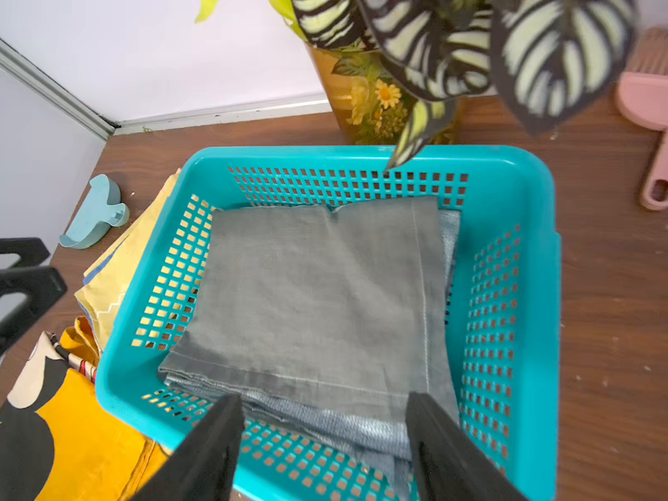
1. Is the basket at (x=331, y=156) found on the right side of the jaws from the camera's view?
Yes
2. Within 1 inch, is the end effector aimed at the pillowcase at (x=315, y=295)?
No
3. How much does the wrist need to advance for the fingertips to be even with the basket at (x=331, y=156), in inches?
Something like 7.7 inches.
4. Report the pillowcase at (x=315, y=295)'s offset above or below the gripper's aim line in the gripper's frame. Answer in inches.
It's 2.7 inches down.
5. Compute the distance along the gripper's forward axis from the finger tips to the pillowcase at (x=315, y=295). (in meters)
It's 0.160 meters.
